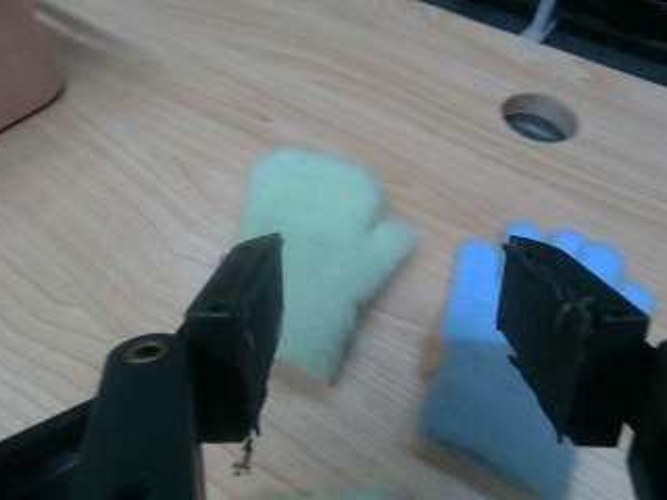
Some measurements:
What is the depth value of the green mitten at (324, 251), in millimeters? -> Around 206 mm
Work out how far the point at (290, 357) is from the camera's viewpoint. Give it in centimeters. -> Around 18.2 cm
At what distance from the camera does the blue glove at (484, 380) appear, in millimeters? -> Around 177 mm
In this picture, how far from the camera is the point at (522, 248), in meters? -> Around 0.093 m
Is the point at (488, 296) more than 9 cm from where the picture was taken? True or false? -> True
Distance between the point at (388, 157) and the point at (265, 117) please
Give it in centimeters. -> Around 8.3 cm
